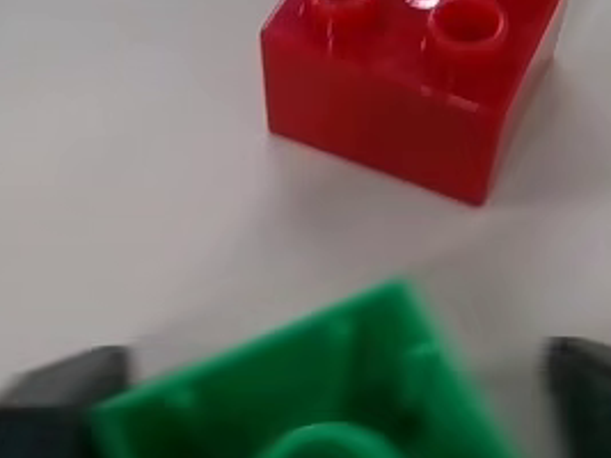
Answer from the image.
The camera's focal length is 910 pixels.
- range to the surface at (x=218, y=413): 3.3 inches.
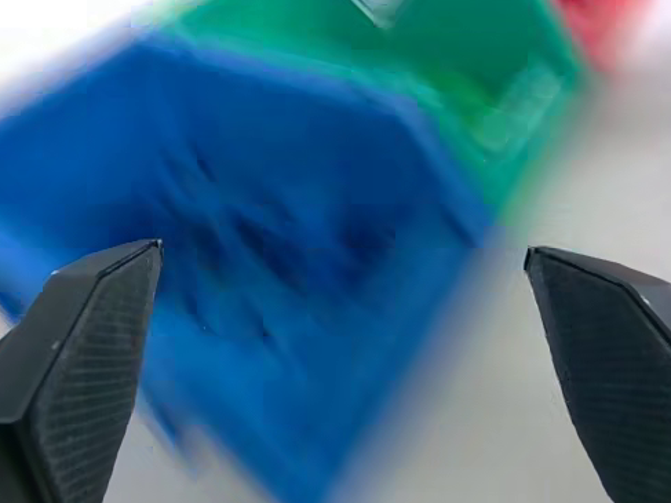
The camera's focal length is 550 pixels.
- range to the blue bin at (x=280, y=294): 7.9 inches.
